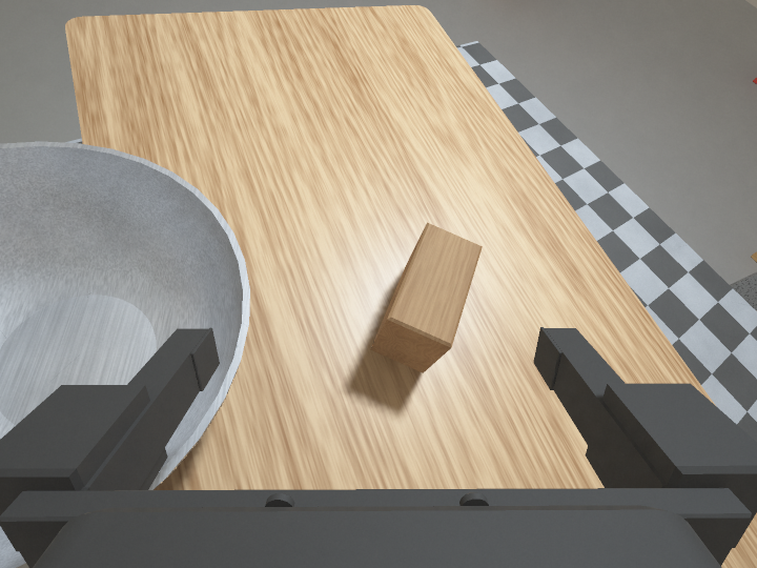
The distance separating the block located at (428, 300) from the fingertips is 7.1 centimetres.
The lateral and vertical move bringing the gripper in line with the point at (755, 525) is 22.1 centimetres right and 14.9 centimetres down.
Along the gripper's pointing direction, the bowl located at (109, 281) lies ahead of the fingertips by 8.7 centimetres.
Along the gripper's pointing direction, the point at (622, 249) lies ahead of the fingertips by 18.2 centimetres.
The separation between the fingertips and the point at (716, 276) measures 33.4 centimetres.
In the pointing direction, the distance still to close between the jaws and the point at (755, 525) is 3.6 centimetres.
